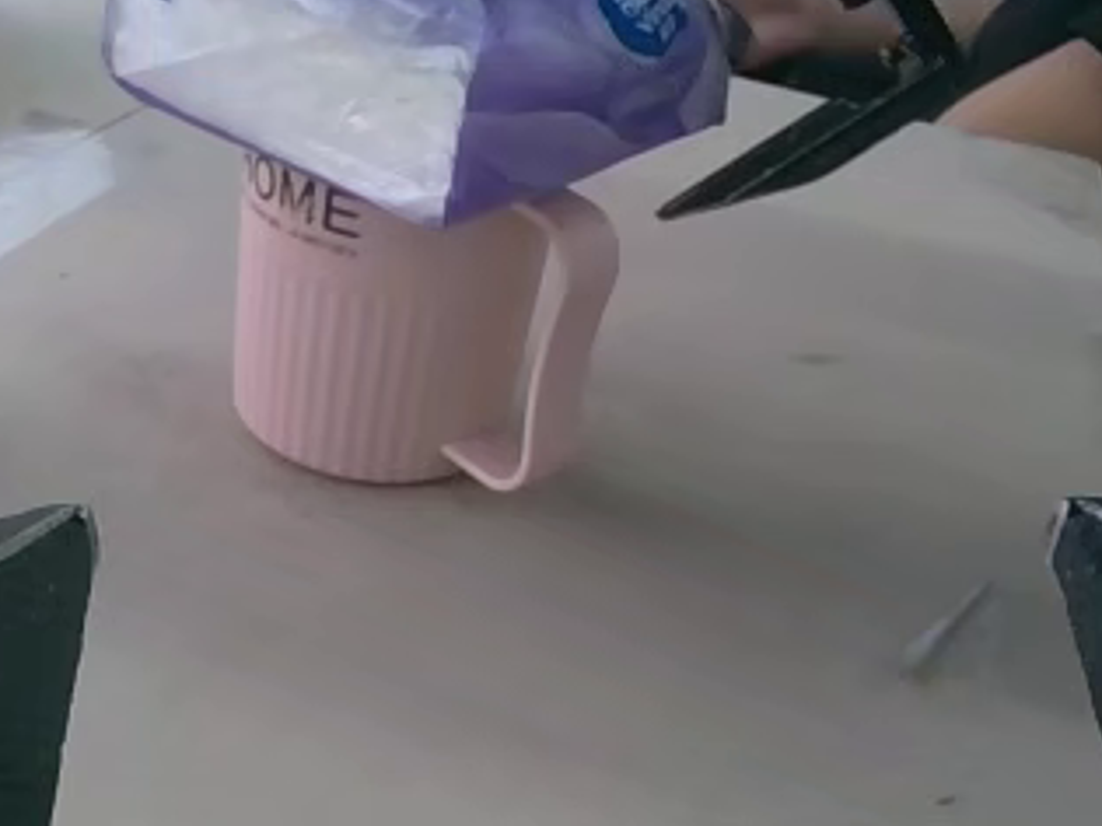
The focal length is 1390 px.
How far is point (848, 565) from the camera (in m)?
0.339
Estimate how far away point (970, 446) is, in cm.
40.0
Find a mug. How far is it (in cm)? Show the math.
Position in the image: (376, 323)
Edges: (239, 309), (589, 353)
Size in pixels = √((589 − 239)² + (353 − 309)²) = 353 px
Physical size ≈ 8.5 cm
Depth = focal length × physical size / size in pixels = 1390 × 8.5 / 353 = 33.5 cm
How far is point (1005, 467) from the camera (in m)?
0.393
